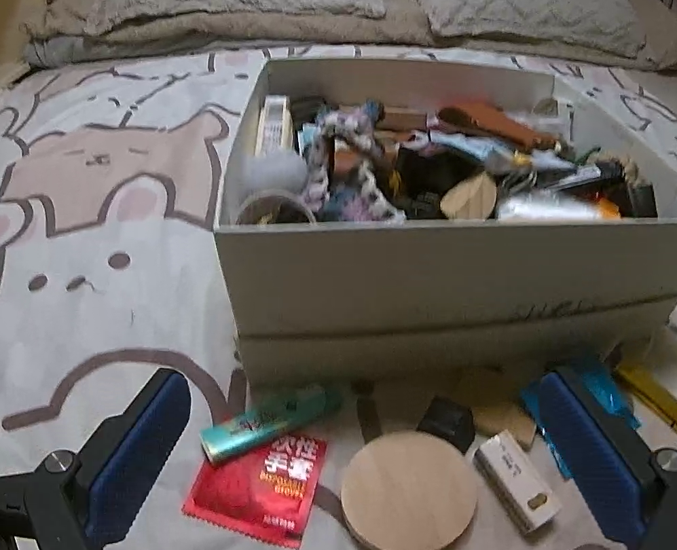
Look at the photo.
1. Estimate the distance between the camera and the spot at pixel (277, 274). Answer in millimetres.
182mm.
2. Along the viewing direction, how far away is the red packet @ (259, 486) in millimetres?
192mm.
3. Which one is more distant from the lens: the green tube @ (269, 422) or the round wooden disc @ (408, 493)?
The green tube.
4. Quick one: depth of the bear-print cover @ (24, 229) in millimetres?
337mm.
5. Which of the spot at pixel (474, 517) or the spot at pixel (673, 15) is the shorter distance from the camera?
The spot at pixel (474, 517).
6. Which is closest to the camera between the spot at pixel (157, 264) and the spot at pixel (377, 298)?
The spot at pixel (377, 298).
